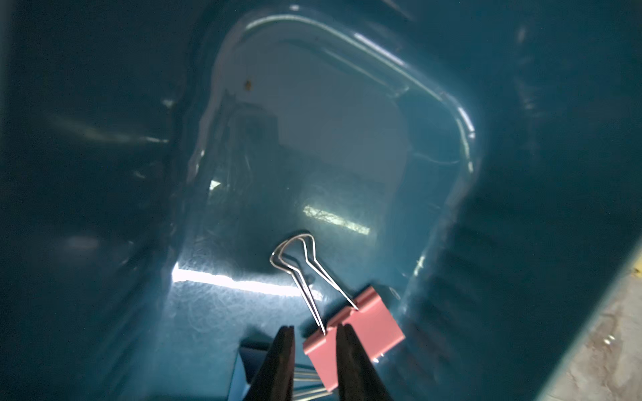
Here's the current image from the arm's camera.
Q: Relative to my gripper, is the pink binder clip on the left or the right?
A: Right
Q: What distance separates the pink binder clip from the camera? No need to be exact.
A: 5 in
